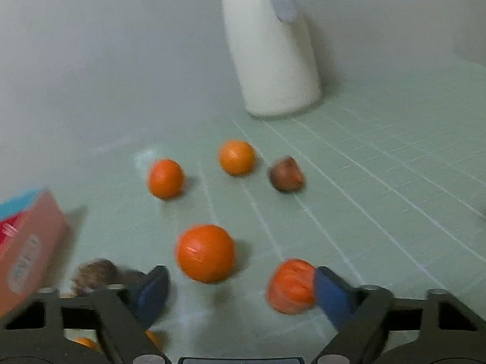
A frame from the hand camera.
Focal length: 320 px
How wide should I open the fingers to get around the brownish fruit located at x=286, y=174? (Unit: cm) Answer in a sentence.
The true width of the brownish fruit located at x=286, y=174 is 2.9 cm.
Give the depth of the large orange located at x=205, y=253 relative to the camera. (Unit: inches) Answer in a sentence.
The large orange located at x=205, y=253 sits 7.4 in from the camera.
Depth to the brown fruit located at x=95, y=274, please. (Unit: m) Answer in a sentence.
Along the camera's viewing axis, the brown fruit located at x=95, y=274 is 0.210 m out.
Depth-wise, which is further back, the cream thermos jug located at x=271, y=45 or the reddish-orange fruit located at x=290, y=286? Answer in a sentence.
As for the cream thermos jug located at x=271, y=45 and the reddish-orange fruit located at x=290, y=286, the farther away is the cream thermos jug.
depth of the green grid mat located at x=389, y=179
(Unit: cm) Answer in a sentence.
Looking through the camera, the green grid mat located at x=389, y=179 is about 25.1 cm away.
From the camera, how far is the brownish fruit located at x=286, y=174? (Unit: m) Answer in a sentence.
Looking through the camera, the brownish fruit located at x=286, y=174 is about 0.261 m away.
